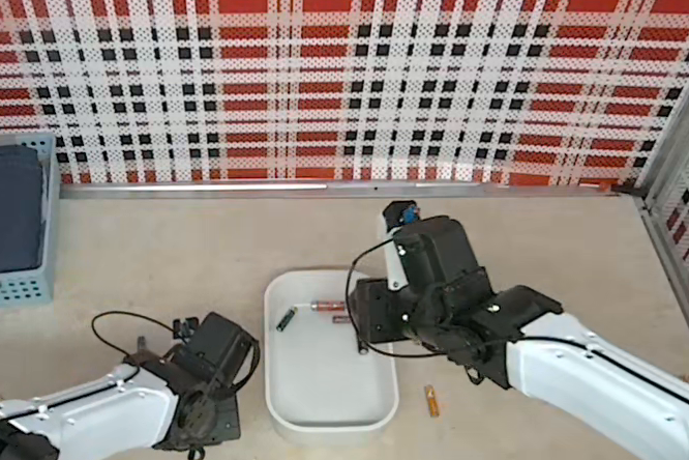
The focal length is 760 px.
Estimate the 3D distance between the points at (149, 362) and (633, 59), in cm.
84.7
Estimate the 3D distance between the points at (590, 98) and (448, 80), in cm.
22.1
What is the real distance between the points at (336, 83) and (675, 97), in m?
0.51
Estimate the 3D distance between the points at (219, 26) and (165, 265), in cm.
35.9
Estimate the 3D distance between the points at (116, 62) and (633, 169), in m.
0.85
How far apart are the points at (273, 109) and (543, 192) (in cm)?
48.2
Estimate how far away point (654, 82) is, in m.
1.13
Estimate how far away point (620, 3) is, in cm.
103.3
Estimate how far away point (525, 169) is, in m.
1.27
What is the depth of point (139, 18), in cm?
104.4
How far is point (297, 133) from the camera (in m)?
1.23
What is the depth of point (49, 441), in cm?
51.4
